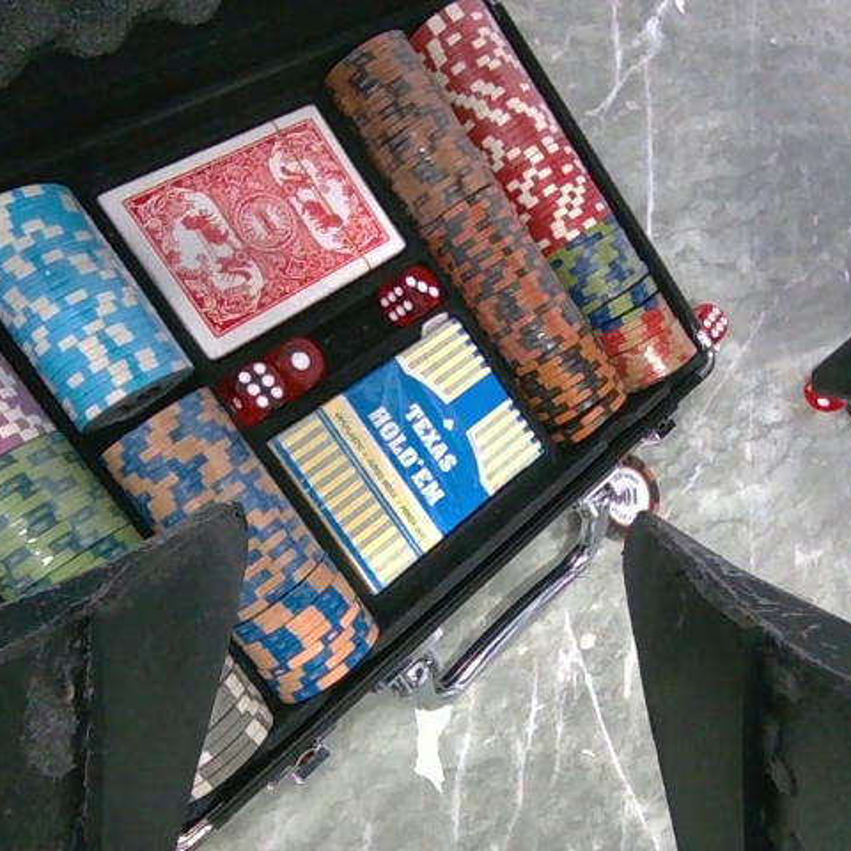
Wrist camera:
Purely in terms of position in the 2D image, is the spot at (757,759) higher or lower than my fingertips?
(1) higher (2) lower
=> 2
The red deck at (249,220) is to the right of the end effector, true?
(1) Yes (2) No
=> 2
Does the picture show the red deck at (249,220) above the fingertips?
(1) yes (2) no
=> 1
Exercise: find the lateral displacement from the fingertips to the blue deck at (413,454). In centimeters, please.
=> left 1.3 cm
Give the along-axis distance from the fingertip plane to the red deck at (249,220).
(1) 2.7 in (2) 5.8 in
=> 2
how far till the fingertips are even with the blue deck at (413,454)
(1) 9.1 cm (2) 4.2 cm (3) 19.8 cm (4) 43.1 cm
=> 1
